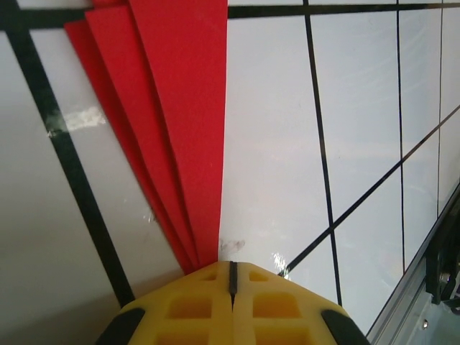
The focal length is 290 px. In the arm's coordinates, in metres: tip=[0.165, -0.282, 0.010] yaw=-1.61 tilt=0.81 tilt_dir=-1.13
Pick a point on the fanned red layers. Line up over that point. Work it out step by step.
Fanned red layers: at (180, 108)
Going straight down, the gripper lands at: (224, 273)
Offset right in the image ~ -0.019 m
Offset up in the image ~ 0.053 m
Image right, in the arm's axes = (cos(yaw), sin(yaw)) = (cos(-1.61), sin(-1.61)) = (-0.039, -0.999)
Image up, in the arm's axes = (-sin(yaw), cos(yaw)) = (0.999, -0.039)
Move = offset right * image right + offset up * image up = -0.019 * (-0.039, -0.999) + 0.053 * (0.999, -0.039) = (0.054, 0.017) m
New position = tip + move = (0.165, -0.282) + (0.054, 0.017) = (0.219, -0.265) m
Length of the move = sqrt(0.054**2 + 0.017**2) = 0.057 m
Lined up before the move (within 0.02 m)? 0.057 >= 0.02, so no
